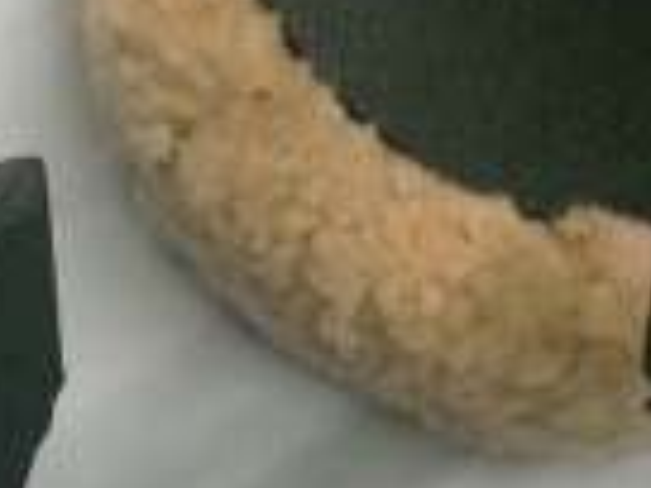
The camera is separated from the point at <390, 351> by 110 mm.
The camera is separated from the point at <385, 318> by 108 mm.
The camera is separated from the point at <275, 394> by 129 mm.
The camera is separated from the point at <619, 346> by 110 mm.
